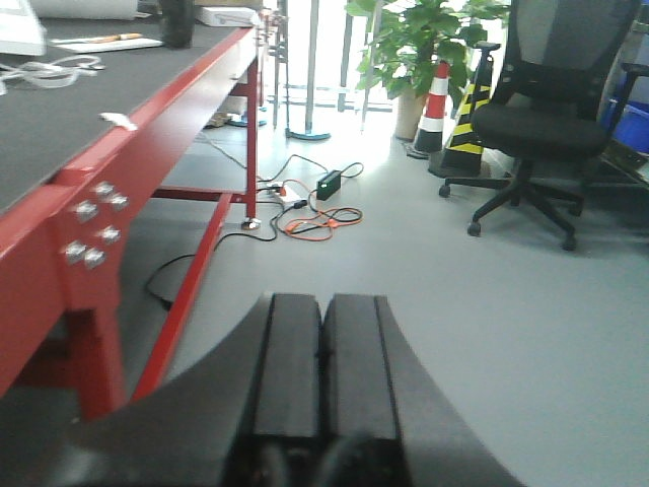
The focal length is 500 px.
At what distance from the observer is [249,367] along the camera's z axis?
8.6 cm

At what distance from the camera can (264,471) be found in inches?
2.87

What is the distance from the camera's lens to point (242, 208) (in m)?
2.28

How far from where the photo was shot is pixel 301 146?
3206mm

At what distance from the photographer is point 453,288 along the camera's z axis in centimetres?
180.3

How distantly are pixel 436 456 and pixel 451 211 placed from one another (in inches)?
96.33

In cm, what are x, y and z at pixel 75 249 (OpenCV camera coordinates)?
(-20.5, 2.4, 43.8)

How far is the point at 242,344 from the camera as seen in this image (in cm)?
9.4

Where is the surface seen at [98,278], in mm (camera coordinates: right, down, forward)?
(-209, 56, 495)

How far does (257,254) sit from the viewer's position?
6.328 feet

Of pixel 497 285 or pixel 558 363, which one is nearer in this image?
pixel 558 363

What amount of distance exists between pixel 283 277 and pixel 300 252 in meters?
0.20

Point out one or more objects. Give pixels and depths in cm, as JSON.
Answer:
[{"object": "conveyor", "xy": [41, 132], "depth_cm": 55.5}]

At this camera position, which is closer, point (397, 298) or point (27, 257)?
point (27, 257)

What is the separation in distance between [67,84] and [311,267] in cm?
123.5

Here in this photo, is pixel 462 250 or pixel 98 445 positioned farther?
pixel 462 250

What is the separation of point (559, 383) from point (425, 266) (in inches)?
25.28

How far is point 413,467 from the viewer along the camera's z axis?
66mm
